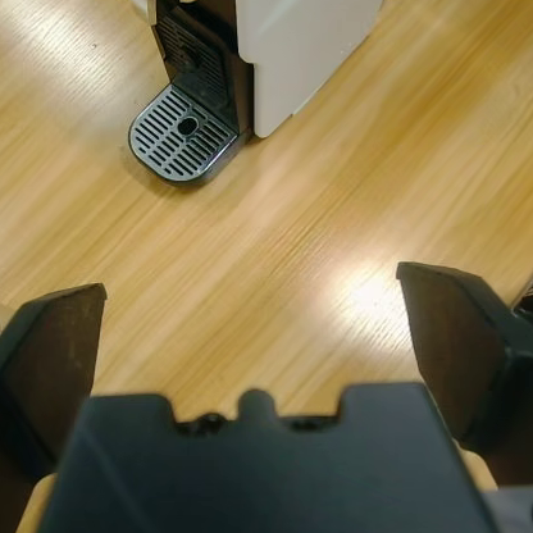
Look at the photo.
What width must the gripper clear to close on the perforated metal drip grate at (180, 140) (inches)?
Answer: Close to 3.2 in.
